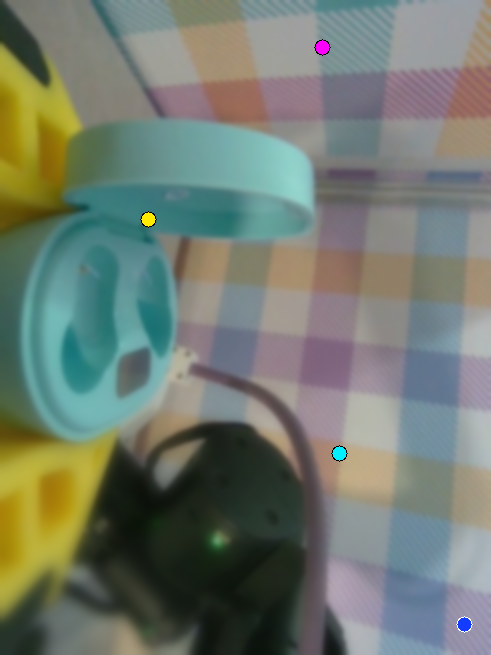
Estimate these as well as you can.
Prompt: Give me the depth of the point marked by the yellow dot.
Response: 0.081 metres

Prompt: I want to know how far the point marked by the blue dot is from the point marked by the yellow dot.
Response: 0.768 metres

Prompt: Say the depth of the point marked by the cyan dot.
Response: 0.683 metres

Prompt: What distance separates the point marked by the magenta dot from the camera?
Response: 0.507 metres

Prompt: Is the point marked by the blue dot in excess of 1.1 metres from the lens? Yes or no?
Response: no

